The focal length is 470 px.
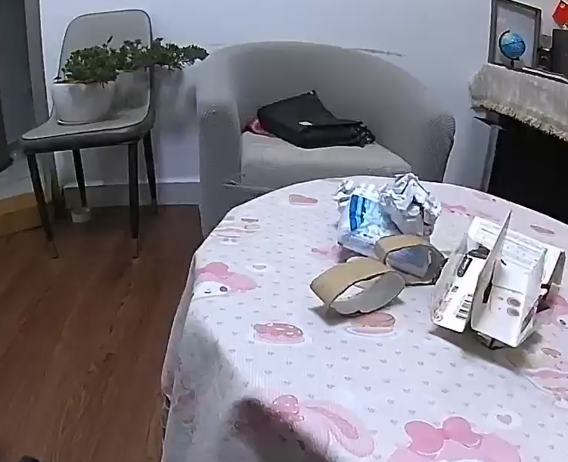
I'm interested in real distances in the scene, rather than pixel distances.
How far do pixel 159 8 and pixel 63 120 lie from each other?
1.899 feet

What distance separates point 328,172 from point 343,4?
32.72 inches

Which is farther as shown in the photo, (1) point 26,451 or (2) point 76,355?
(2) point 76,355

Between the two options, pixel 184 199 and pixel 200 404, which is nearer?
pixel 200 404

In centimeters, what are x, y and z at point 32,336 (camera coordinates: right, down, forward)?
(-65.2, 25.2, 106.0)

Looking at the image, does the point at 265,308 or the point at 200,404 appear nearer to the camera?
the point at 200,404

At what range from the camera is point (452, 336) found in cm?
28.5

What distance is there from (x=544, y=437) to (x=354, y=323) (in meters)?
0.139

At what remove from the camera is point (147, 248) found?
5.041 ft

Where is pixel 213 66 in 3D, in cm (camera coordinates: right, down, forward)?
(-19.8, -50.9, 134.6)

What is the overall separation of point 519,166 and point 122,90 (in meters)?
1.467

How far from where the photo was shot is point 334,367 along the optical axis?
0.249 m

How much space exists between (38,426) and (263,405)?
31.55 inches

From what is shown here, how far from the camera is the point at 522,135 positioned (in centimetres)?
156.3

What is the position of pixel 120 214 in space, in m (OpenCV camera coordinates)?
(-0.653, -0.083, 1.804)

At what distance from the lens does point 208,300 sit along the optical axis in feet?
0.995

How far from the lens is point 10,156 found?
2.707 m

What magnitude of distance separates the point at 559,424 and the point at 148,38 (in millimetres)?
1720

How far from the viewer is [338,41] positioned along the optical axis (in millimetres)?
1695

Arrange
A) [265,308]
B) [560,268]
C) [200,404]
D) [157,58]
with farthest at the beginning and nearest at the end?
1. [157,58]
2. [560,268]
3. [265,308]
4. [200,404]

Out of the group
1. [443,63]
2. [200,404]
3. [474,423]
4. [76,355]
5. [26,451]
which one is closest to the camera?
[474,423]

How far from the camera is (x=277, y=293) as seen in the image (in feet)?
1.041

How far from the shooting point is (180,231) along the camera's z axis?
5.446ft
